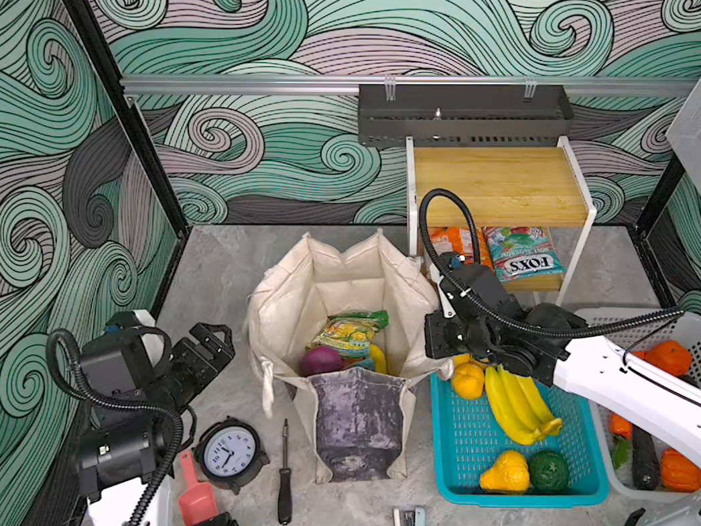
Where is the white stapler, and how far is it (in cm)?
(410, 524), 77.3 cm
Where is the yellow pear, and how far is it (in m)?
(510, 472), 0.793 m
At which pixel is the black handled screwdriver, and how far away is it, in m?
(285, 478), 0.836 m
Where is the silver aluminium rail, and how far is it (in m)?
(664, 86), 0.965 m
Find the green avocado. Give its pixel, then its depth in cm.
(548, 471), 79.8 cm
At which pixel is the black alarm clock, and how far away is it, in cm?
(228, 452), 84.7 cm
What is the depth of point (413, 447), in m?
0.88
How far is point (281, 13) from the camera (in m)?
0.88
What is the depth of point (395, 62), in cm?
95.8
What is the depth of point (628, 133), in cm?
107.9
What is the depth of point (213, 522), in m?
0.68
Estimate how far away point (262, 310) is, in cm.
78.5
